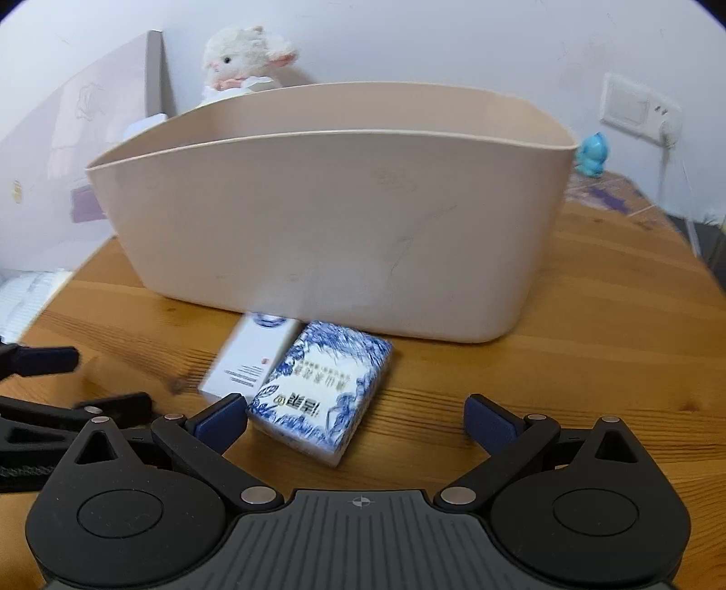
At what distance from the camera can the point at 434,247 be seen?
13.4 centimetres

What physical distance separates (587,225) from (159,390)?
1.331 ft

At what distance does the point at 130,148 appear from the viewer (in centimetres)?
19.6

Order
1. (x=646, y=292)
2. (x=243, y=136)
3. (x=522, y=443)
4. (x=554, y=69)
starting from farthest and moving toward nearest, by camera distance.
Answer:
(x=554, y=69) → (x=243, y=136) → (x=646, y=292) → (x=522, y=443)

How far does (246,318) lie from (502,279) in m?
0.142

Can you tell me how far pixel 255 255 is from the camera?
159 millimetres

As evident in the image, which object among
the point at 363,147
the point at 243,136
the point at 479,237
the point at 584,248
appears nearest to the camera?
the point at 363,147

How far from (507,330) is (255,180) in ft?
0.493

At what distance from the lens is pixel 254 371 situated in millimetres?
164

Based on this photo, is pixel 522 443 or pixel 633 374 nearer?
pixel 522 443

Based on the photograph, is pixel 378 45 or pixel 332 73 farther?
pixel 332 73

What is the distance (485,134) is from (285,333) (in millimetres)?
234

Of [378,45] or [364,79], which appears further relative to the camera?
[364,79]

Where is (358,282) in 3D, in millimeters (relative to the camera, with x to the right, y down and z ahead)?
(-1, -18, 159)

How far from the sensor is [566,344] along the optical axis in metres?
0.184

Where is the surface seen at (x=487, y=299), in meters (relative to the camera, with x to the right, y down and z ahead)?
(0.059, -0.010, 0.152)

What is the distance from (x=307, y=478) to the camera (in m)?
0.139

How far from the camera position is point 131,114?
450mm

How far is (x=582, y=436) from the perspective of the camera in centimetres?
7.8

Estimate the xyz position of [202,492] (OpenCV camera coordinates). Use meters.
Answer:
(-0.031, 0.033, 0.054)

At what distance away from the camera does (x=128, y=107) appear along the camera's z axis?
1.451 ft

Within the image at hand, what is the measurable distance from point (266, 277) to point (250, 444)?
0.085m
